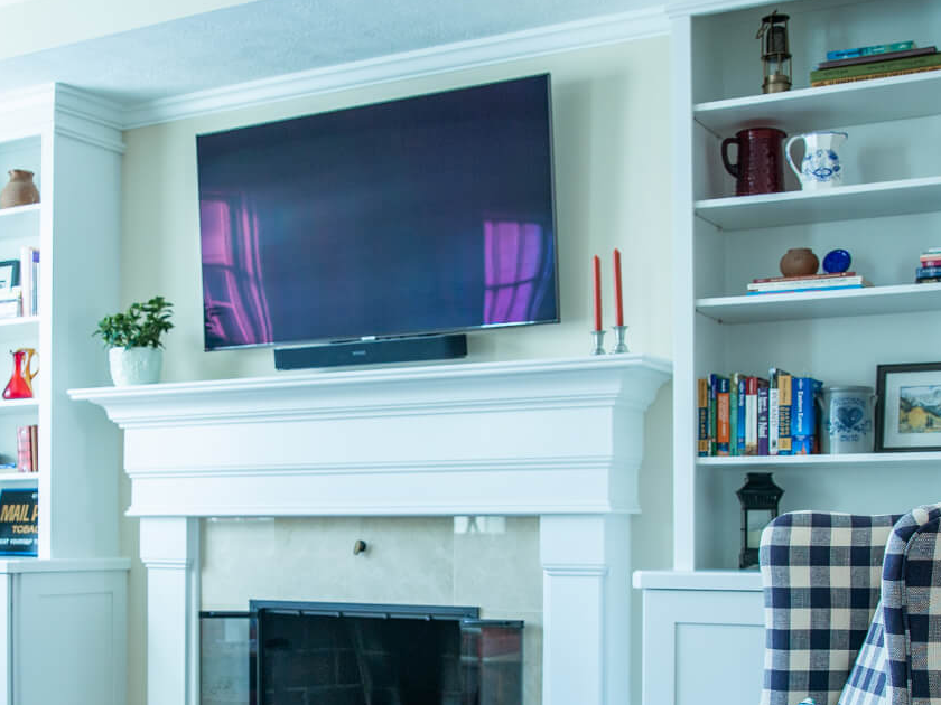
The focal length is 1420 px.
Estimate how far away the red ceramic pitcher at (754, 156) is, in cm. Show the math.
Opposite edges: (754, 125), (754, 194)
Actual span ≈ 17.3 cm
Span in pixels = 194 - 125 = 69 px
Depth = focal length × actual span / span in pixels = 1420 × 17.3 / 69 = 356.0 cm
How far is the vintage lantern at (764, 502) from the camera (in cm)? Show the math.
Opposite edges: (757, 471), (757, 566)
Actual span ≈ 24.1 cm
Span in pixels = 566 - 471 = 95 px
Depth = focal length × actual span / span in pixels = 1420 × 24.1 / 95 = 360.2 cm
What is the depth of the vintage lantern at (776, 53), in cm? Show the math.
Opposite edges: (771, 12), (777, 93)
Actual span ≈ 19.9 cm
Span in pixels = √((777 - 771)² + (93 - 12)²) = 81 px
Depth = focal length × actual span / span in pixels = 1420 × 19.9 / 81 = 348.9 cm
